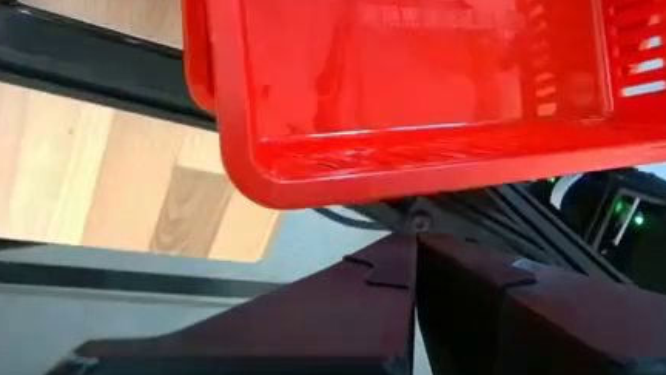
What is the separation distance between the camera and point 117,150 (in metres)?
0.344

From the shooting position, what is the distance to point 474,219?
0.666 feet

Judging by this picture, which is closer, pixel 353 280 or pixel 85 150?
pixel 353 280

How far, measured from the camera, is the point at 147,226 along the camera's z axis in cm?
38.7

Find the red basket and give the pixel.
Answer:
(480,27)

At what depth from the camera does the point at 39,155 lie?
32.6cm

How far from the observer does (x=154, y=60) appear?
173 millimetres

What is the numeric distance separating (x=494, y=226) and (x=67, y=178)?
28.2 cm

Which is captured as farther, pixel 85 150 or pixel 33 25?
pixel 85 150

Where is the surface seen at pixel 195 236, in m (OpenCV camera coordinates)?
(-0.111, 0.039, 0.410)

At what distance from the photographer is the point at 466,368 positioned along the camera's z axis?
0.066m

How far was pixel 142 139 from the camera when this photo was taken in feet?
1.135

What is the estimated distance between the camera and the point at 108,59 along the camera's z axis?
16.6cm

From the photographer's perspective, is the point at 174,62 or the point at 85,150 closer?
the point at 174,62

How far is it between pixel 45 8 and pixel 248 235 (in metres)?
0.294

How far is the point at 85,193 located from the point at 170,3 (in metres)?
0.231

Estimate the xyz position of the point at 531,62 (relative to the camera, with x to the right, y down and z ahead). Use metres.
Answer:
(0.078, -0.049, 0.191)

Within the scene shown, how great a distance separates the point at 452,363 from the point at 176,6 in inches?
5.72
